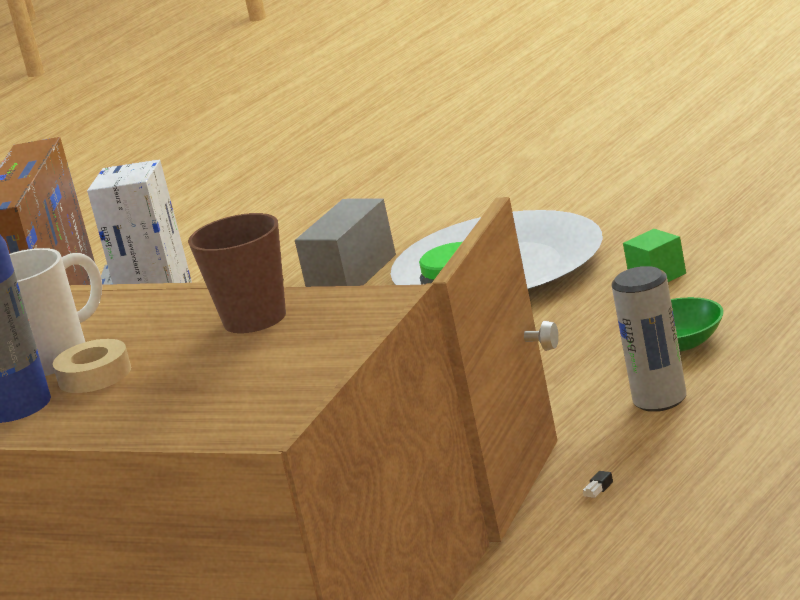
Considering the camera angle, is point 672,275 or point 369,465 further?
point 672,275

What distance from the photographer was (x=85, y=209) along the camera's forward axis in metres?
3.098

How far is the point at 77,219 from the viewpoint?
2474mm

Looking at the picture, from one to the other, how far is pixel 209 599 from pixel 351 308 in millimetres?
286

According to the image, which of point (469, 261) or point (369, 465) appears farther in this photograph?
point (469, 261)

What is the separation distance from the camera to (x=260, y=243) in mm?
1882

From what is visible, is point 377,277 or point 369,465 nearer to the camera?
point 369,465

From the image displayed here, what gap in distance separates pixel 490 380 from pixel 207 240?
28.5 centimetres

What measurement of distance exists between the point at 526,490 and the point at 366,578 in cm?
32.2

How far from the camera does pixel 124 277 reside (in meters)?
2.545

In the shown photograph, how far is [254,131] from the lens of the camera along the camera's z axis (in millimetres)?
3262

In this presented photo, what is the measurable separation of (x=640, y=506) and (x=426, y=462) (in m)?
0.235

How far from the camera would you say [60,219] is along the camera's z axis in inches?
94.91

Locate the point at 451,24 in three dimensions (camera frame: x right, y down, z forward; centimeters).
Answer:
(8.0, -42.9, 355.5)

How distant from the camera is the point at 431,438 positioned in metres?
1.923

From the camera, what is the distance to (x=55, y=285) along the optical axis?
6.252 feet

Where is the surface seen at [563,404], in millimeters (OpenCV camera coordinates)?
(162, 103, 2258)
